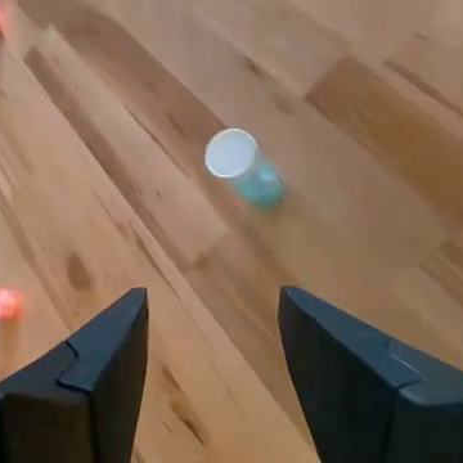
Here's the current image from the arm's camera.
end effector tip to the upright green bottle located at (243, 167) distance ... 109 millimetres
